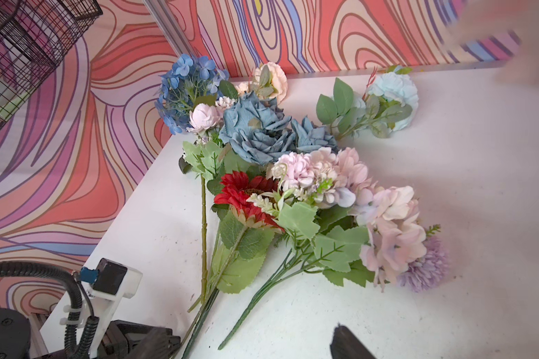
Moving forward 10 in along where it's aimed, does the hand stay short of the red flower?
no
